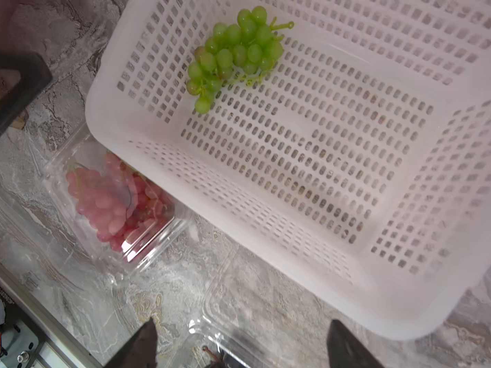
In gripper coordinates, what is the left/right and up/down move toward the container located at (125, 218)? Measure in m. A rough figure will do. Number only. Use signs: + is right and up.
(-0.14, -0.05)
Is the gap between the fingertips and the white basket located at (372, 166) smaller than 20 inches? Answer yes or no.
yes
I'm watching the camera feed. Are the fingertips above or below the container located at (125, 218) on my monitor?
below
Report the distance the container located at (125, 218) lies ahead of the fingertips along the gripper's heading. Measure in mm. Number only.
173
